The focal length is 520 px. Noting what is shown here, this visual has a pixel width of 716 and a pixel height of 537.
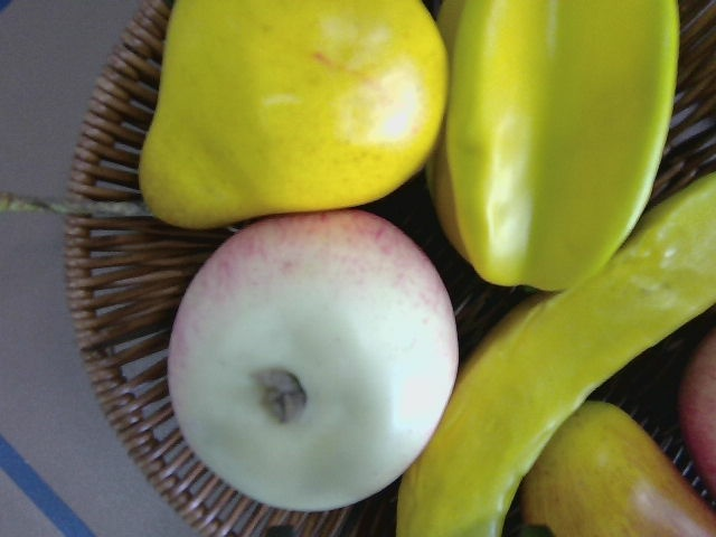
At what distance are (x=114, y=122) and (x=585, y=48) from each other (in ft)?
0.413

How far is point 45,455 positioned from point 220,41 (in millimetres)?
185

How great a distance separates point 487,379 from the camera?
15.1 centimetres

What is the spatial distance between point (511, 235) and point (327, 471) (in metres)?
0.073

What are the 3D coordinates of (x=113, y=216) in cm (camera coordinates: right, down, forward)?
(-7.3, -1.5, 15.5)

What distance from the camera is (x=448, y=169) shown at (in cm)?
12.7

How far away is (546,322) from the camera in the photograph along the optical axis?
149 millimetres

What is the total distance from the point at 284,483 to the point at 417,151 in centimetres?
8.5

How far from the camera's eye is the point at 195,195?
5.19 inches

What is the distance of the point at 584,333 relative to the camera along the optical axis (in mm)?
146

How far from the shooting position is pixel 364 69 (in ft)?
0.341

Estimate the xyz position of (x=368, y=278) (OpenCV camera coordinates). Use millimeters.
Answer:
(2, 3, 118)

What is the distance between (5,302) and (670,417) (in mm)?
252

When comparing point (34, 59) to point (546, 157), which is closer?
point (546, 157)

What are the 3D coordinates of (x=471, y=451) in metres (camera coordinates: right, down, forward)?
(0.032, 0.053, 0.148)

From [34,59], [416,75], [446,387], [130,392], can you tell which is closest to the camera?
[416,75]

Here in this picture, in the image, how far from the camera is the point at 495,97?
0.115m

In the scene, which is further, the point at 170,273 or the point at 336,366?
the point at 170,273

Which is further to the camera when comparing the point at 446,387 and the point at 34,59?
the point at 34,59

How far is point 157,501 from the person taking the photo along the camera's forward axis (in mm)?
207

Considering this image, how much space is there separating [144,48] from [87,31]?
0.059 m

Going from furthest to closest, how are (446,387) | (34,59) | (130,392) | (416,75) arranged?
(34,59)
(130,392)
(446,387)
(416,75)

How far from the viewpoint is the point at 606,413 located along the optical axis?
0.155 m
